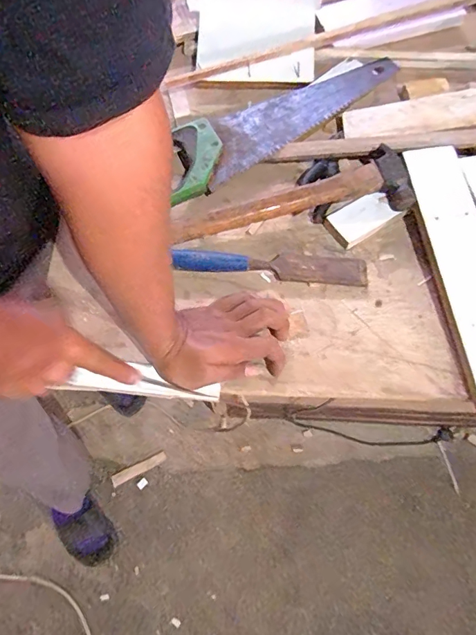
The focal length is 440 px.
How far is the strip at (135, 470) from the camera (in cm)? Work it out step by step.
Edge pixels: (111, 483), (166, 455)
Real size ≈ 16.6 cm
Apparent size = sqrt((166 - 111)^2 + (483 - 455)^2) = 62 px
Depth = focal length * real size / apparent size = 440 * 16.6 / 62 = 117.8 cm
